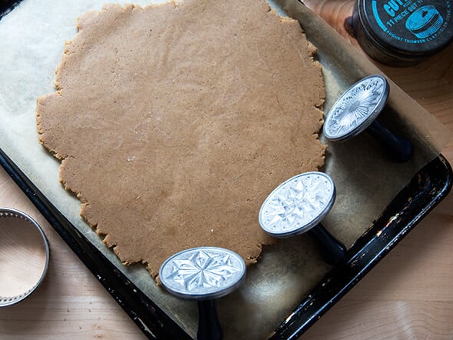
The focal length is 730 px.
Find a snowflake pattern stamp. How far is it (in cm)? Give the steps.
Pixel: (202, 273)
Endpoints: (159, 277), (245, 269)
Apparent size = √((245 - 159)² + (277 - 269)²) = 86 px
True size ≈ 7.6 cm
Depth = focal length × true size / apparent size = 730 × 7.6 / 86 = 64.5 cm
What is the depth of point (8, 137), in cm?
72.3
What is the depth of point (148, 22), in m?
0.743
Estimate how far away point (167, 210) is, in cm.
70.4
